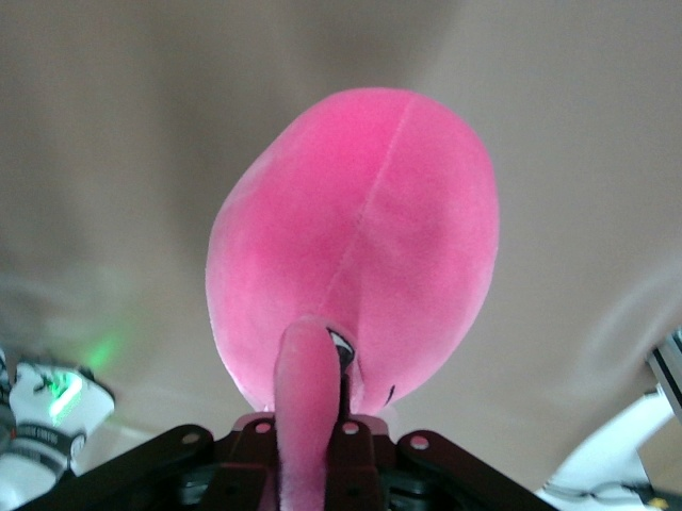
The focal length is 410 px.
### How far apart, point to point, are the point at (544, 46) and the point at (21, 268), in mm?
Looks like 830 millimetres.

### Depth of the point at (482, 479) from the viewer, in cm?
The point at (482, 479) sits about 9.7 centimetres away.

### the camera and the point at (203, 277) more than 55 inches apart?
No

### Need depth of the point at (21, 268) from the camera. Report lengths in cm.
Roughly 70.3 centimetres from the viewpoint.

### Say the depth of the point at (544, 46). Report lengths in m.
0.353 metres, roughly.

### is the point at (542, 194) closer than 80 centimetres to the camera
Yes

